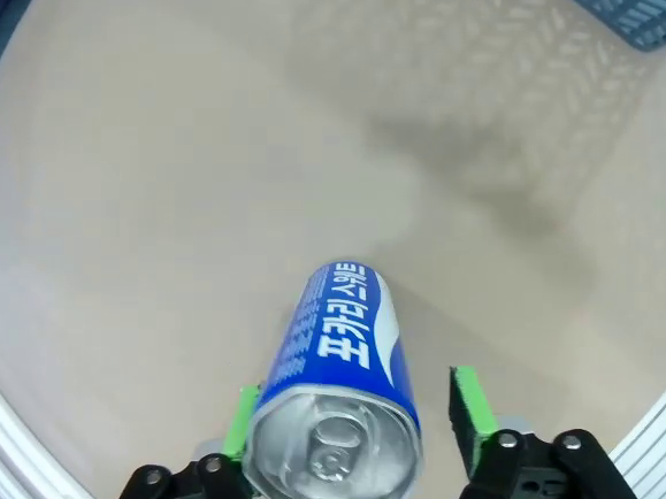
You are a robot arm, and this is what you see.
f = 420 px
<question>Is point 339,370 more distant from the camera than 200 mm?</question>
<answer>no</answer>
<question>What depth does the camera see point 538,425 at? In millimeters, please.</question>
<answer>about 220 mm</answer>
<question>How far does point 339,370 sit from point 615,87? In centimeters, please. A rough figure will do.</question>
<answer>about 22 cm</answer>
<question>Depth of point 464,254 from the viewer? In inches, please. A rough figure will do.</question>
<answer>about 9 in</answer>
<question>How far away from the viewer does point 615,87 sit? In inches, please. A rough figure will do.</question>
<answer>about 7 in</answer>
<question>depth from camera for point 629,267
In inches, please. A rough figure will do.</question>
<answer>about 8 in</answer>
